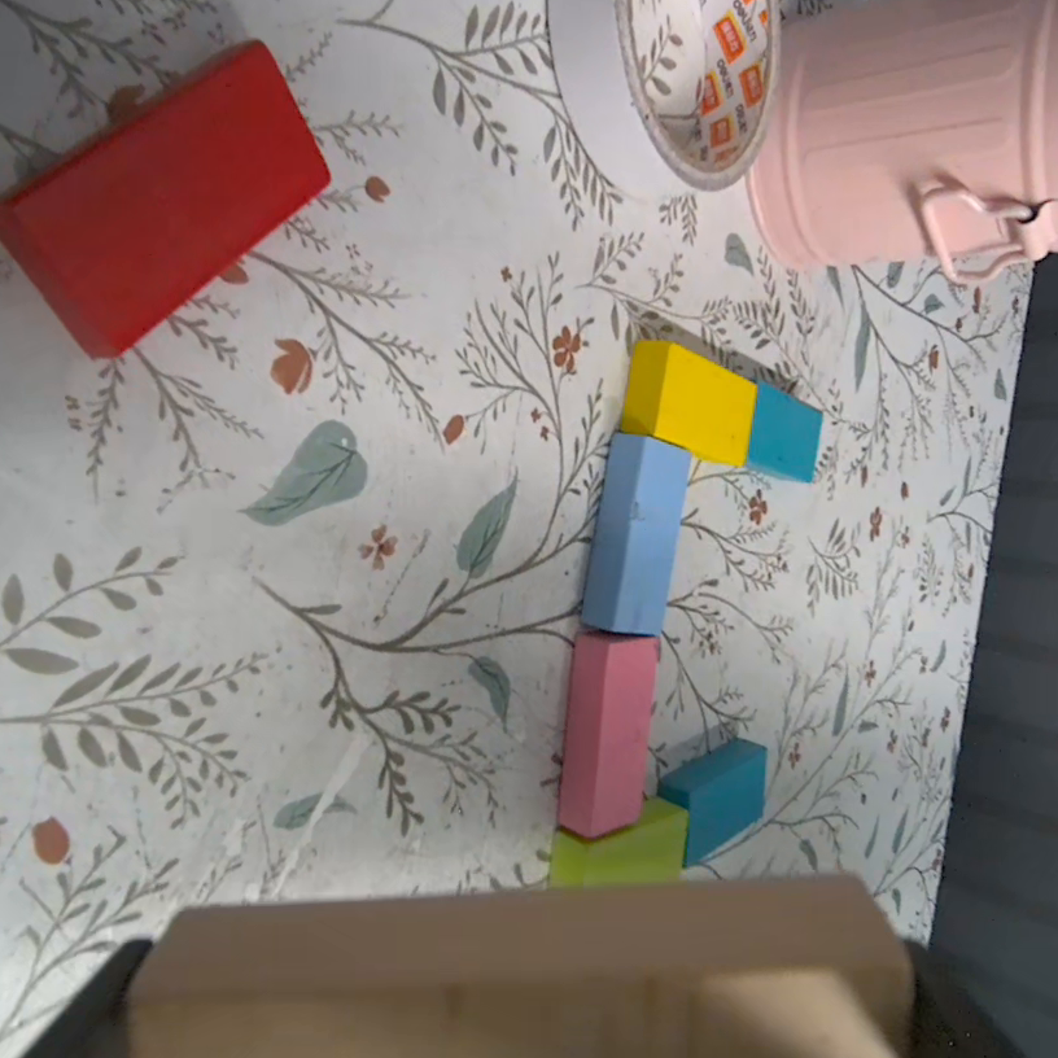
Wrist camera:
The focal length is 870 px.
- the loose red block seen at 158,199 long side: 61 mm
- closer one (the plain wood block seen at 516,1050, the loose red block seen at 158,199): The plain wood block
